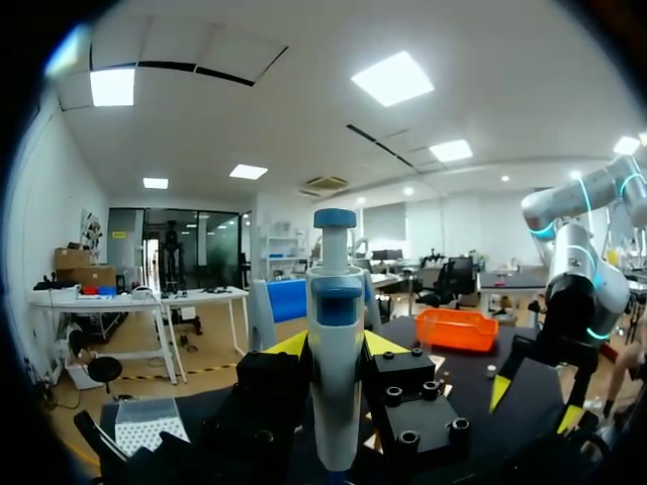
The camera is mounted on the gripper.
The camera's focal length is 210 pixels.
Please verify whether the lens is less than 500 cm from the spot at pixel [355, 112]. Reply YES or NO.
YES
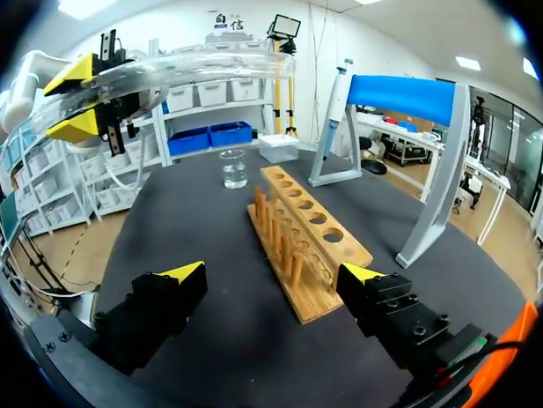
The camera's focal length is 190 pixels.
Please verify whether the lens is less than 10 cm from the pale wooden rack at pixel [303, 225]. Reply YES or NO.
NO
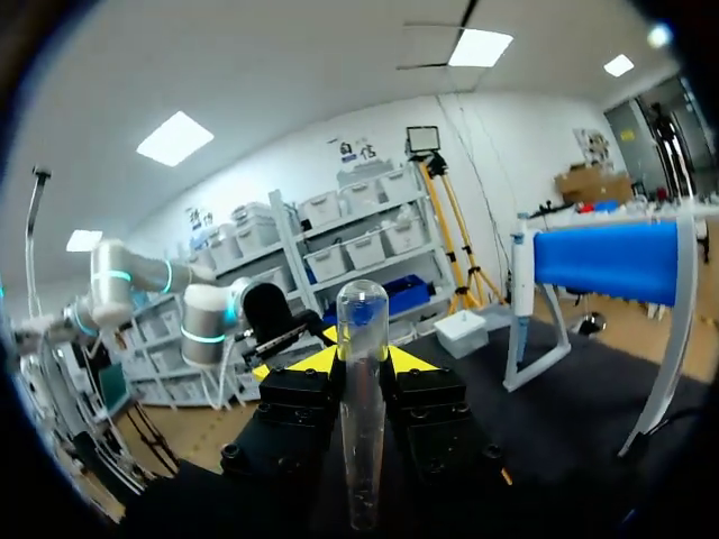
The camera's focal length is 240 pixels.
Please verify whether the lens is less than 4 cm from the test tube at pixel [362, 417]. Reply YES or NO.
NO
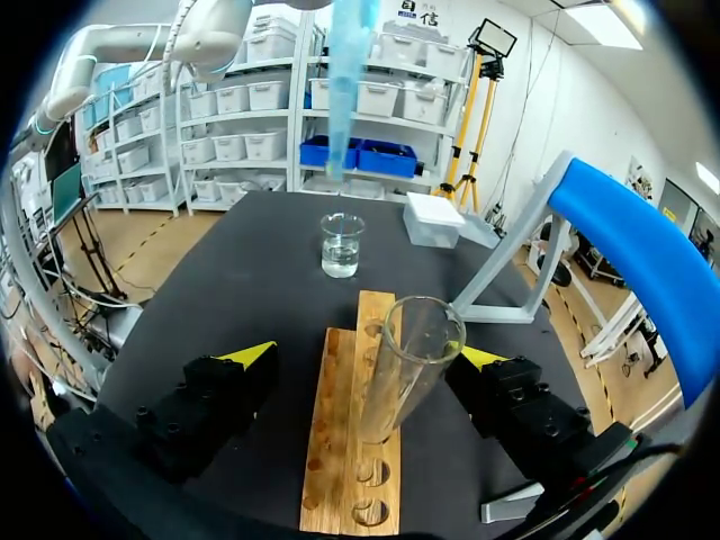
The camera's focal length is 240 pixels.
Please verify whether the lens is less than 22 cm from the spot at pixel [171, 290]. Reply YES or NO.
NO
